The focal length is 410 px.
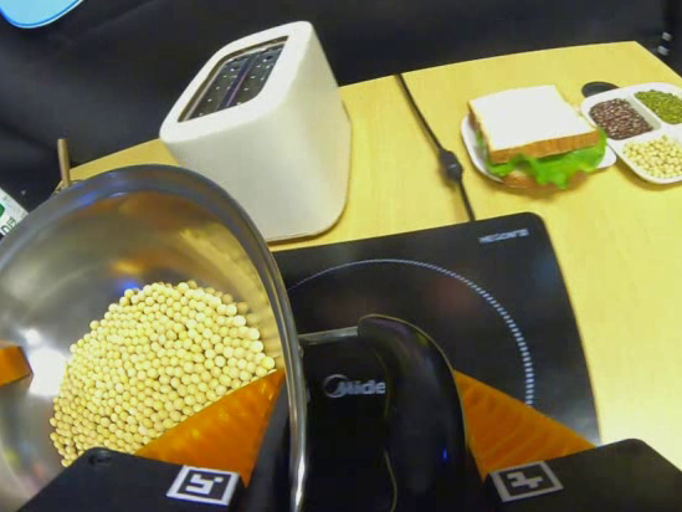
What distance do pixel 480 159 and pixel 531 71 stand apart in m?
0.223

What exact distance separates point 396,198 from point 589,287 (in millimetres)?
210

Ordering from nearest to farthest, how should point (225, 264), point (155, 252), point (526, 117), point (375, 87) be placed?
1. point (225, 264)
2. point (155, 252)
3. point (526, 117)
4. point (375, 87)

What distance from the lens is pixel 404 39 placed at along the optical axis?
608 mm

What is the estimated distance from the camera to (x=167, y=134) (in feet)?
0.993

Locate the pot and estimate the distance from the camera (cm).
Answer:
(83, 264), 22.1 cm

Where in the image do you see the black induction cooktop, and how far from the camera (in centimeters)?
(455, 290), 24.9 centimeters

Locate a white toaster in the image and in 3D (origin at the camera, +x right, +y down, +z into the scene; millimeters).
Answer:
(265, 126), at (-59, -110, 287)

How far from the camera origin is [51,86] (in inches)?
24.26

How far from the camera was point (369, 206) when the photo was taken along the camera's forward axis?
399 mm

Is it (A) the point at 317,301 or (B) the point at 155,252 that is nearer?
(B) the point at 155,252

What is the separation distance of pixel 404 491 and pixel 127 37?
0.815 metres

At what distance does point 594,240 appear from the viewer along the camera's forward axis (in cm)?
27.8

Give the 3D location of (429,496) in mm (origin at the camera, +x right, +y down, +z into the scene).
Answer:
(18, 60, 70)

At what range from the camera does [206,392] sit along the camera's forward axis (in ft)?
0.591

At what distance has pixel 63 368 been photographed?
0.213 metres

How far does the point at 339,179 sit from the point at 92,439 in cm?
33.3

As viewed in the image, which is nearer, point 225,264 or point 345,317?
point 225,264

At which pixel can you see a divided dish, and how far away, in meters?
(662,119), 0.295 meters

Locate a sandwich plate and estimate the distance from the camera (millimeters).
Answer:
(538,133), 305 millimeters

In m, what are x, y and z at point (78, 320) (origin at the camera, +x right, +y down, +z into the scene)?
(-0.176, 0.056, 0.225)

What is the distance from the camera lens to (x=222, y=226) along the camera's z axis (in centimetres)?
15.4
